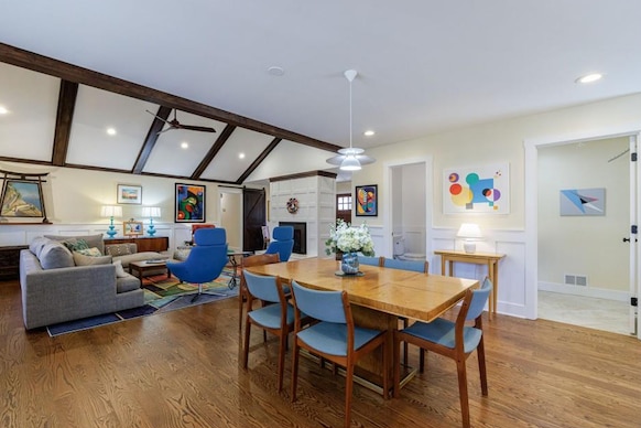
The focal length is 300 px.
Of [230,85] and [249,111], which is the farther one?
[249,111]

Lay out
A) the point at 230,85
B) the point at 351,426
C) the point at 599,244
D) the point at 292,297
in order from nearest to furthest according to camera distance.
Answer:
the point at 351,426 → the point at 292,297 → the point at 230,85 → the point at 599,244

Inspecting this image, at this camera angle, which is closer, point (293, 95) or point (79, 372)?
point (79, 372)

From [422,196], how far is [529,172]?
301cm

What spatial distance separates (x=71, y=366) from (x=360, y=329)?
2.38 metres

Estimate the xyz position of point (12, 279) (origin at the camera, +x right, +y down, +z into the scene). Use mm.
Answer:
(-5790, 1234, 5513)

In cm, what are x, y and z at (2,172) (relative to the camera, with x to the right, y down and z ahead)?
(-616, -80, 570)

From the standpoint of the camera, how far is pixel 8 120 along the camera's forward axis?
513cm

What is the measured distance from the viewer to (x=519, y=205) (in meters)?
3.75

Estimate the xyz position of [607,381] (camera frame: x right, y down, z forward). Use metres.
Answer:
(2.16, 1.26, 2.25)

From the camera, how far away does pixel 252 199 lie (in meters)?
9.53

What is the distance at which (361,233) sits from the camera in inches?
96.4

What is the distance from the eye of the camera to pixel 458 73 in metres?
2.66

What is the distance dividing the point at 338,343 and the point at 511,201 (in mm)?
3172

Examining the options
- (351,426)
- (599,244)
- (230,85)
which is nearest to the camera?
(351,426)

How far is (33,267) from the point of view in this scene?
3.32 metres

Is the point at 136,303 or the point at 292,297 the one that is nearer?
the point at 292,297

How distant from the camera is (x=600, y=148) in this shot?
4.31m

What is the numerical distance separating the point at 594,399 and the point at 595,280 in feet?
10.5

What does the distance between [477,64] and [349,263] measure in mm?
1963

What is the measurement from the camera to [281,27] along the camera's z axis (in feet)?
6.67

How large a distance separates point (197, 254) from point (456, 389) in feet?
11.4

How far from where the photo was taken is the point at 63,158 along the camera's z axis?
244 inches
